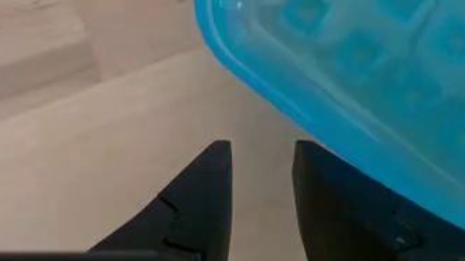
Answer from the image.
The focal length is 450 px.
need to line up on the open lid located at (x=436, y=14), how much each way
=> right 4.8 cm and up 3.3 cm
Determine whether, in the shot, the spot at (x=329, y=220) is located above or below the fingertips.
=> below
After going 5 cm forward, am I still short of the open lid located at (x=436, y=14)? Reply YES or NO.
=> NO
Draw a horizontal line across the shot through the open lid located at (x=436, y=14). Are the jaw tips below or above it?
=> below
